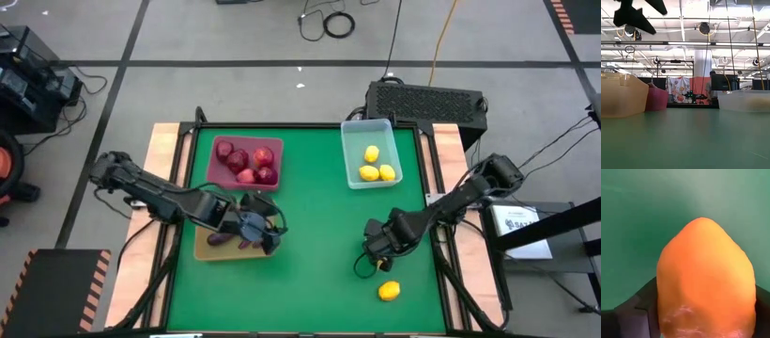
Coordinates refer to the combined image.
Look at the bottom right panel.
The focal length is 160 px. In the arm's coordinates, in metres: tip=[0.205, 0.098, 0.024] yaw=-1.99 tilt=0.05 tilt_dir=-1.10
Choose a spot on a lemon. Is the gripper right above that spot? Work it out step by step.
Lemon: pixel (704, 298)
Going straight down, the gripper lands at: (706, 282)
Error right in the picture ≈ -0.007 m
Error up in the picture ≈ 0.012 m, after correcting for the viewing angle (in raw pixels, the point is below the landing spot)
Picture right, in the arm's axes = (cos(yaw), sin(yaw)) = (cos(-1.99), sin(-1.99)) = (-0.407, -0.913)
Picture up, in the arm's axes = (-sin(yaw), cos(yaw)) = (0.913, -0.407)
Move = error right × picture right + error up × picture up = -0.007 × (-0.407, -0.913) + 0.012 × (0.913, -0.407) = (0.014, 0.002) m
Target = tip + move = (0.205, 0.098) + (0.014, 0.002) = (0.219, 0.100) m
Distance to move = √(0.014² + 0.002²) = 0.014 m
Lined up (within 0.02 m)? 0.014 < 0.02, so yes
